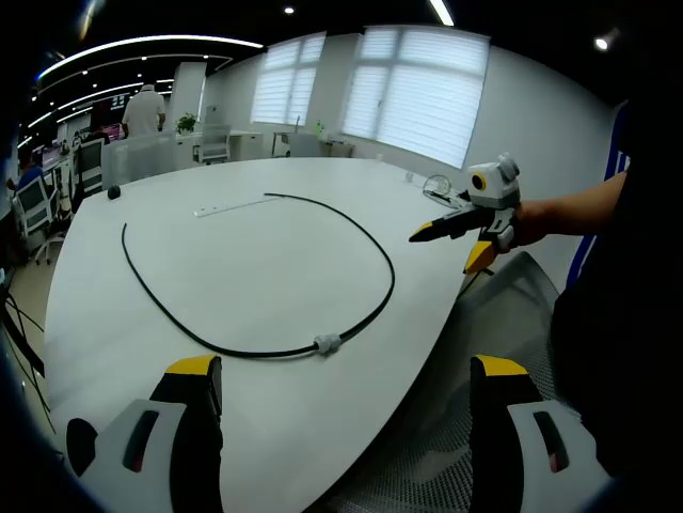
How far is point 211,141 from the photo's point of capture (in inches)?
105.50

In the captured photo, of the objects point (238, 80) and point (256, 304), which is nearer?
point (256, 304)

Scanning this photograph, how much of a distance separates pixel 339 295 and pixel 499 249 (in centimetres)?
25.2

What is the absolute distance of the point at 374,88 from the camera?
2.341 metres

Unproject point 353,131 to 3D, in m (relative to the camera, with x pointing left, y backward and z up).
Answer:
(-0.132, -2.772, 1.755)

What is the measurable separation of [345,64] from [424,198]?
288.1 cm

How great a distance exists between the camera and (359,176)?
1.195m

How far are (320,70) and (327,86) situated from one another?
1.282ft

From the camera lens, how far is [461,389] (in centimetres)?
22.3

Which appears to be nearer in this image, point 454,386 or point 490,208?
point 454,386

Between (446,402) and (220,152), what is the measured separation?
3.857 m

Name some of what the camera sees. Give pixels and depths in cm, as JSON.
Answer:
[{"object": "gland", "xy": [327, 345], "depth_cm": 26.5}]

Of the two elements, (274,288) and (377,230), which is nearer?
(274,288)

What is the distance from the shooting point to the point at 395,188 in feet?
3.775

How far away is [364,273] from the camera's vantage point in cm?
43.5

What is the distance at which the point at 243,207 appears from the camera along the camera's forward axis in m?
0.576

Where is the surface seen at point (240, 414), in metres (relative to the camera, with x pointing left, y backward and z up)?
(0.107, -0.173, -0.160)

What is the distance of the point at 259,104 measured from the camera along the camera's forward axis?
3744mm
